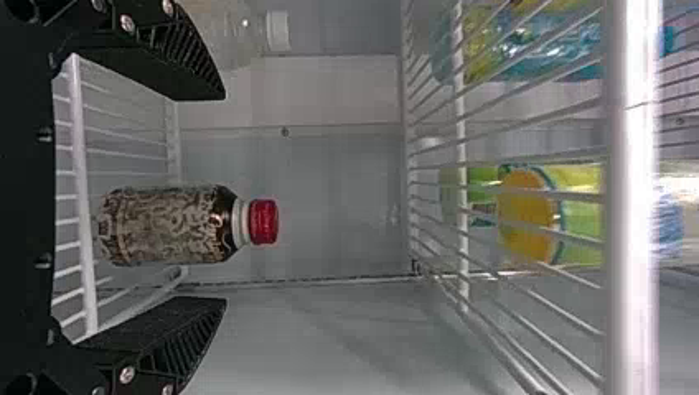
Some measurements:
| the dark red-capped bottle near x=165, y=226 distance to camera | 26.5 centimetres |
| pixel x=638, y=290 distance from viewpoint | 11.4 centimetres |
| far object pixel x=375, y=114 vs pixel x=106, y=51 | pixel x=375, y=114 |
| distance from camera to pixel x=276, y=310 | 33.9 centimetres |
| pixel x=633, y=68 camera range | 11.0 centimetres |
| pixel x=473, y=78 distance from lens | 30.3 centimetres |
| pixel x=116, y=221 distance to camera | 26.4 centimetres |
